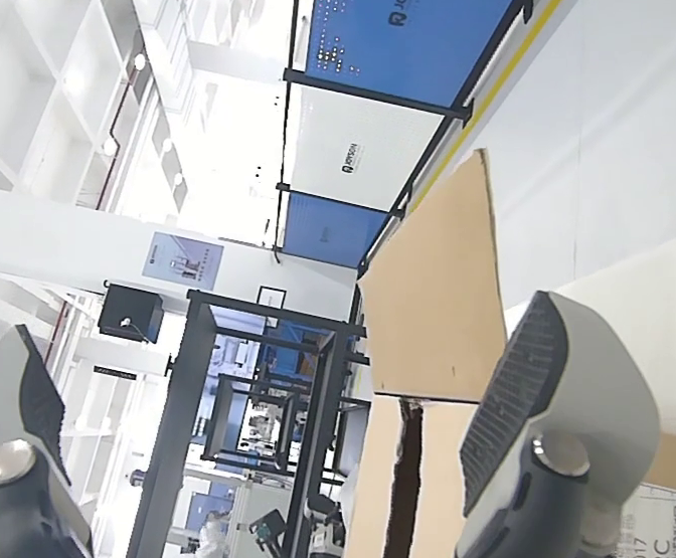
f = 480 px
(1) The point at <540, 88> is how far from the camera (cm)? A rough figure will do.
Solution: About 220 centimetres.
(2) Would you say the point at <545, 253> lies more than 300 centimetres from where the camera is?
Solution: No.
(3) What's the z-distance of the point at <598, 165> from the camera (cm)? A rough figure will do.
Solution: 164 centimetres.
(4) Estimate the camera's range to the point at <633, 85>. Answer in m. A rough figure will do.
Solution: Somewhere near 1.52 metres.
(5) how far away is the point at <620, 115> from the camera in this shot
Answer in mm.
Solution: I'd say 1563 millimetres.
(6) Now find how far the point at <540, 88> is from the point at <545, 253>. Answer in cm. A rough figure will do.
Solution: It comes to 82 centimetres.
